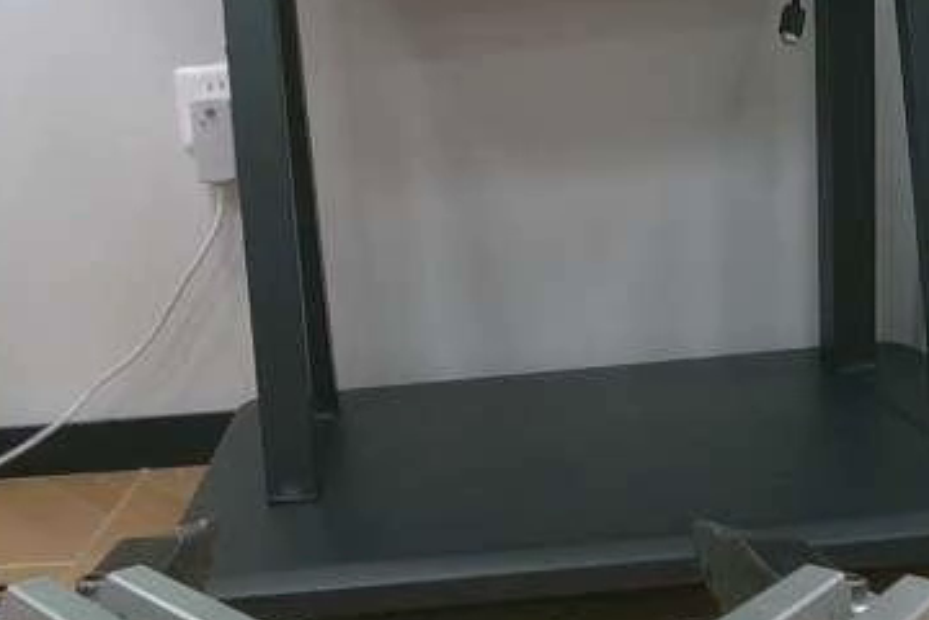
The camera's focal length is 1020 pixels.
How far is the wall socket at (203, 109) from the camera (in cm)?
108.2
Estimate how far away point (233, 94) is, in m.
0.780
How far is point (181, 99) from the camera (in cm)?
106.1
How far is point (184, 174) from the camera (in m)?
1.083
